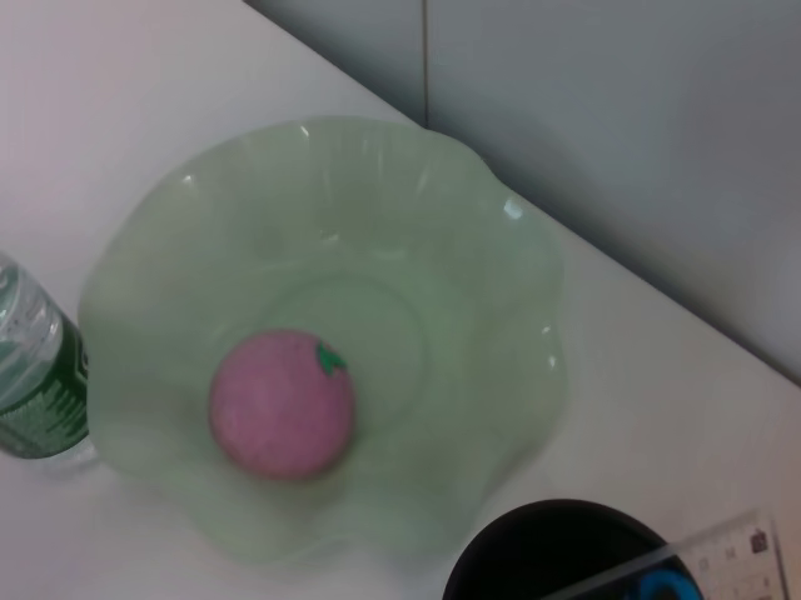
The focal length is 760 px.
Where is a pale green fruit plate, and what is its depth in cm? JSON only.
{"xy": [371, 236], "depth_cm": 40.5}
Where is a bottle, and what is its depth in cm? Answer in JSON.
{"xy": [43, 359], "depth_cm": 29.0}
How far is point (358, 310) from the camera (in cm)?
39.3
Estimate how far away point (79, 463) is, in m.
0.356
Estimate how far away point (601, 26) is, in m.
0.315
